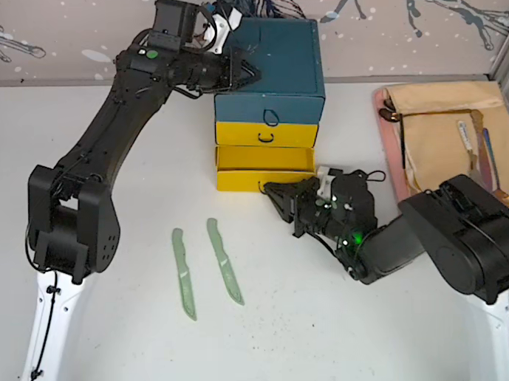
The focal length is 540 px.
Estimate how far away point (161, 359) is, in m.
0.845
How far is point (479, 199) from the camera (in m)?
0.621
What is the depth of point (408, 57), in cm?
124.0
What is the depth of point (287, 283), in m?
0.924
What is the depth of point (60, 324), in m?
0.634
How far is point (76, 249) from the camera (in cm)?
62.0
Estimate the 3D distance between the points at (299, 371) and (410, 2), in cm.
78.2
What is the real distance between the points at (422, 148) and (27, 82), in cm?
89.7
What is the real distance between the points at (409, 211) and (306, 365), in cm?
36.2
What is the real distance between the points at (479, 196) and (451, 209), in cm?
4.0
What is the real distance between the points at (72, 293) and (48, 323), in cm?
4.8
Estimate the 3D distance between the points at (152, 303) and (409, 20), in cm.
80.9
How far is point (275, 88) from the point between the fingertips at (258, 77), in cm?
4.0
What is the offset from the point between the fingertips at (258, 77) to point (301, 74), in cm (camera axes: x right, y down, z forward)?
7.6, -0.4, 0.3
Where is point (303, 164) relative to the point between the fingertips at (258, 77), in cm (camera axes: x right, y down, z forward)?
10.3, 16.1, 14.3
